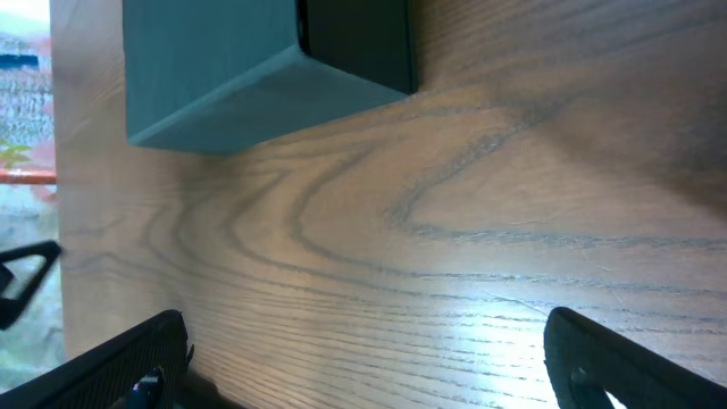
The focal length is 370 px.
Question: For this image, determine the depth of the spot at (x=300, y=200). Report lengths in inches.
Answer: Roughly 10.9 inches.

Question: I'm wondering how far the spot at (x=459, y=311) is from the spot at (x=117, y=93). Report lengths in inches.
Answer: Roughly 22.4 inches.

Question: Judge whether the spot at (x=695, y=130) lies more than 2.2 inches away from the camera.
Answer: Yes.

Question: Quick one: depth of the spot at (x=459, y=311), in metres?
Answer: Roughly 0.196 metres.

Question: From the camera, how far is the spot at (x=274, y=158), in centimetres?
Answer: Roughly 29.6 centimetres.

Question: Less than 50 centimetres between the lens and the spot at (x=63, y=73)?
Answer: No.

